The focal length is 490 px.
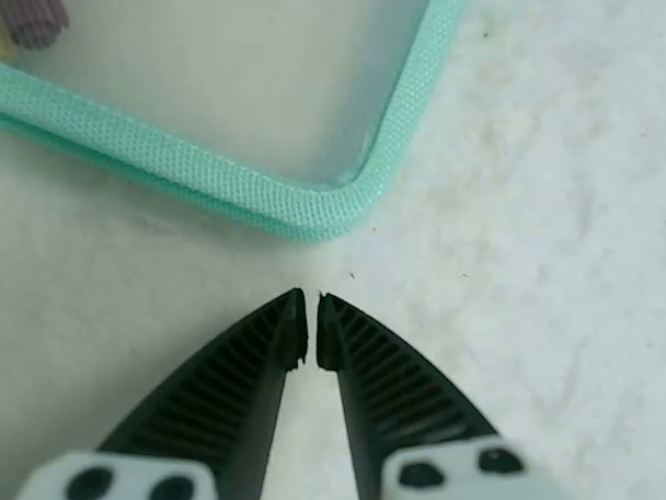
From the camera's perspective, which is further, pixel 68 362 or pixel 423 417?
pixel 68 362

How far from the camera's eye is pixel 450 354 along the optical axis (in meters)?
0.167

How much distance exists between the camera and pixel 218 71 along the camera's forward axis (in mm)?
168

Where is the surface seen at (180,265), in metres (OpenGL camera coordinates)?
(-0.049, -0.005, -0.161)

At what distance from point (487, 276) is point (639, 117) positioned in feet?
0.281

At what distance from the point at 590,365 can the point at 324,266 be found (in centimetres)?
10.0

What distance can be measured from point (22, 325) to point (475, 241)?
0.149 m

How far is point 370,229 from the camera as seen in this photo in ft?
0.553

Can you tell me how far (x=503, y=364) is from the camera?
0.169 meters

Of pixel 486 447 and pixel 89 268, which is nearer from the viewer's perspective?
pixel 486 447

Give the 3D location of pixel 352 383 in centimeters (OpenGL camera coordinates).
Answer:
(0.4, -2.8, -10.5)

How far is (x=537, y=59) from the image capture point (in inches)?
7.13

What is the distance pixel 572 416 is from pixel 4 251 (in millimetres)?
194

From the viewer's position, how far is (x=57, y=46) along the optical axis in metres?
0.163

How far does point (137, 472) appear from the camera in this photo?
0.078m

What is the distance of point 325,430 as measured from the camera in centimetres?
16.1

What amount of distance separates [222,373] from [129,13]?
12.8 cm

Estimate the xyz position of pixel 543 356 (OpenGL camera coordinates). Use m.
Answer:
(0.074, -0.037, -0.171)

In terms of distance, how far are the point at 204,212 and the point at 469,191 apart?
0.091 metres

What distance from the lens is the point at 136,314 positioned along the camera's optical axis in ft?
0.519

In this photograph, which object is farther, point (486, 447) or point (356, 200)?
point (356, 200)
